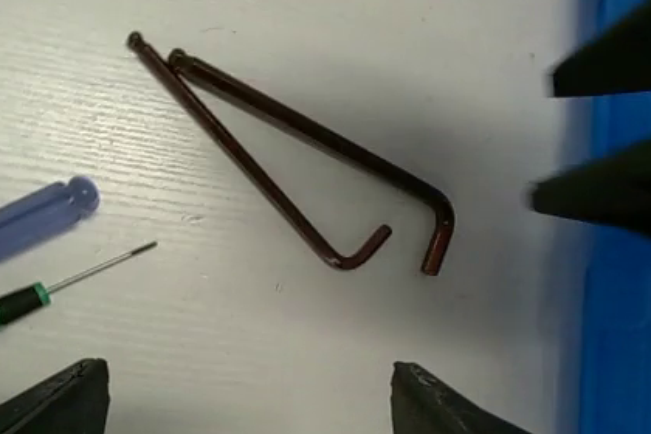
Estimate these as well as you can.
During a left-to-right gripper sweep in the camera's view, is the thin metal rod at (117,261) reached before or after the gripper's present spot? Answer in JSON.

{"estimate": "before"}

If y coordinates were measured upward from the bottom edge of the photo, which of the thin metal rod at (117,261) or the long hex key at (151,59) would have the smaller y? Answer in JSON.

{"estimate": "the thin metal rod"}

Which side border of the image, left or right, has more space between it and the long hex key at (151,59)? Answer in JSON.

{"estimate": "right"}

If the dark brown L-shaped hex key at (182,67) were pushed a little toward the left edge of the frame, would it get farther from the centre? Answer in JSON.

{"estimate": "yes"}

